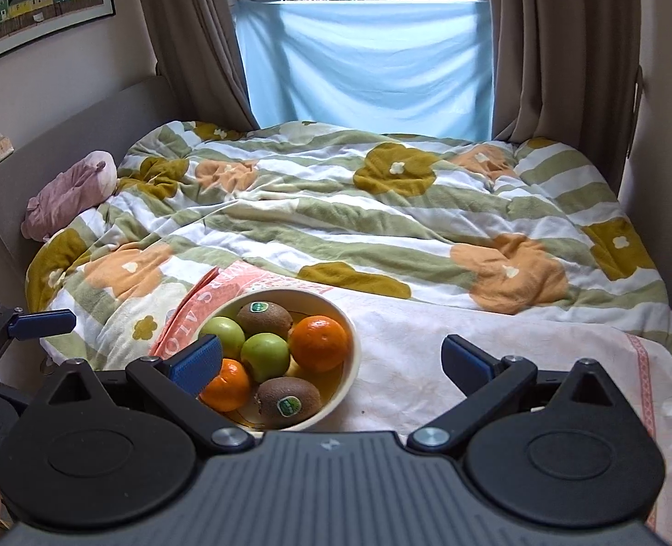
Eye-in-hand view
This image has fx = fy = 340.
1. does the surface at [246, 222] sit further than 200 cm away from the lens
no
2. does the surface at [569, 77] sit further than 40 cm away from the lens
yes
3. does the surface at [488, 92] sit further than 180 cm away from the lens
no
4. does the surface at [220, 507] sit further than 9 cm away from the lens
no
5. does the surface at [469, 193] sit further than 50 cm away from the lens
yes
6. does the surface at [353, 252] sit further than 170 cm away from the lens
no
